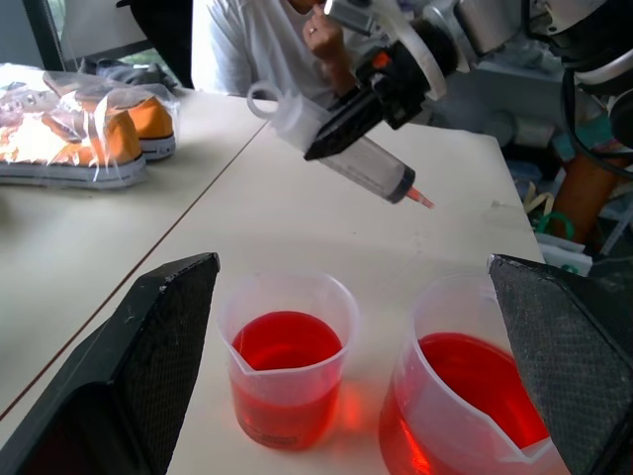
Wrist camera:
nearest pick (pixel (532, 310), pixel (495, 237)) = Pixel (532, 310)
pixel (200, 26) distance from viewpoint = 33.9 inches
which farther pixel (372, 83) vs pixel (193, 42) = Pixel (193, 42)
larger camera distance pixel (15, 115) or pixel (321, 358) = Pixel (15, 115)
